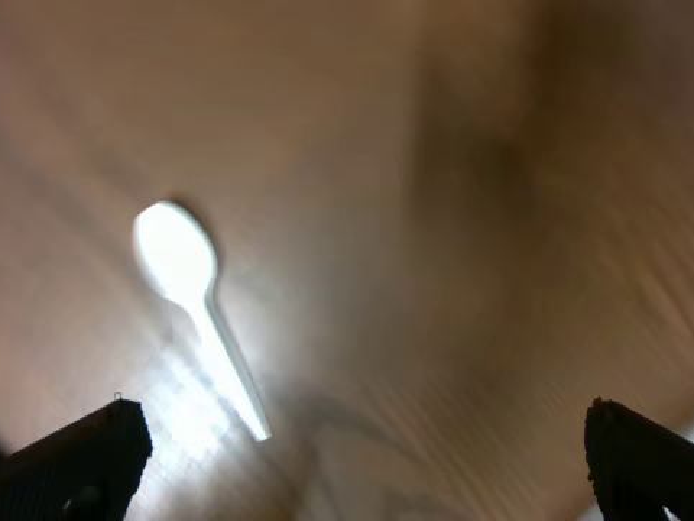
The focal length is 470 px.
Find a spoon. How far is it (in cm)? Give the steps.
Pixel: (175, 253)
Edges: (151, 206), (266, 437)
Size in the image = sqrt((266 - 151)**2 + (437 - 206)**2) = 258 px
Actual size ~ 16.9 cm
Depth = focal length * actual size / size in the image = 470 * 16.9 / 258 = 30.8 cm
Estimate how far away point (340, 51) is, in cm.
29.6
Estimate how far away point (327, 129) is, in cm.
30.0
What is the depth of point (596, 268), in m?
0.316
